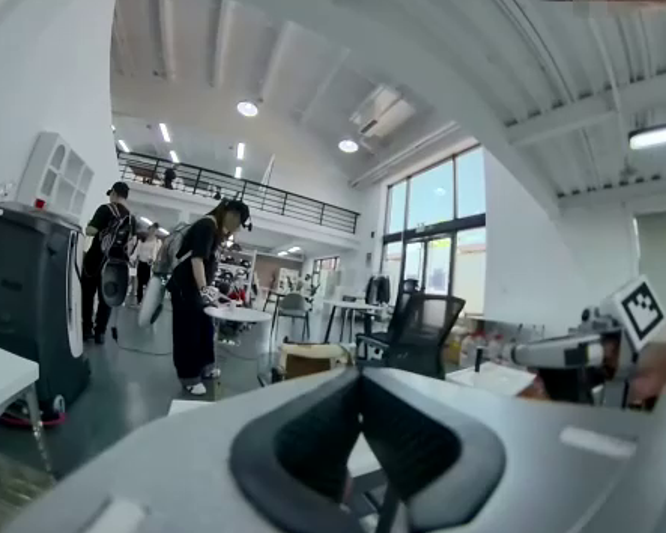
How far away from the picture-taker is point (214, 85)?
4.880 meters

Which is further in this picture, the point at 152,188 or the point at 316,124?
the point at 316,124

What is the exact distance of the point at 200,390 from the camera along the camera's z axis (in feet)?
5.128

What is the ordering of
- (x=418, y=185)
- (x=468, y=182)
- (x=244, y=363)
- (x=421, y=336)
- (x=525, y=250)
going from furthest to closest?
(x=418, y=185) > (x=468, y=182) > (x=525, y=250) > (x=244, y=363) > (x=421, y=336)

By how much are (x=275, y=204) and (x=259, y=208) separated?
533 millimetres

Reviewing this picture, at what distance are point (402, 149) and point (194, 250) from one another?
5767mm

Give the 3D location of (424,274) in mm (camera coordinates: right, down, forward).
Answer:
(2269, 215, 5345)

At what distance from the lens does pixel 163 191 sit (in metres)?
5.037

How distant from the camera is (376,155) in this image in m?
6.518

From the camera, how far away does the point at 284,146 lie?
6.418 meters

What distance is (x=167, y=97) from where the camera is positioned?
14.966 ft

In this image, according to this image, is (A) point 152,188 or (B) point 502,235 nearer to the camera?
(B) point 502,235

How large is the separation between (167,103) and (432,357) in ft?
26.043

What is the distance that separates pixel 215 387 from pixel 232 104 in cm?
689.9

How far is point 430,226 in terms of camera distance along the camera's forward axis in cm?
534.1

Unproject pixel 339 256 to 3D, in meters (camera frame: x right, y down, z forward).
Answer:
(0.205, -0.335, 7.725)

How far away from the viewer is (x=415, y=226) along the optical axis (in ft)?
19.065

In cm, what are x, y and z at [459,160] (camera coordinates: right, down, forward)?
(309.8, -263.5, 479.3)

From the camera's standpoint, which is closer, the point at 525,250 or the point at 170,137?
the point at 525,250

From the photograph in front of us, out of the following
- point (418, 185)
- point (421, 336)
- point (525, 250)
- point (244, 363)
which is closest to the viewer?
point (421, 336)

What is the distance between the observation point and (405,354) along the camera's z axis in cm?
135.7

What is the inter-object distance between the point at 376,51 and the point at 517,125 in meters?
1.545

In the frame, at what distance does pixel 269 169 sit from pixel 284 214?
144.0 centimetres
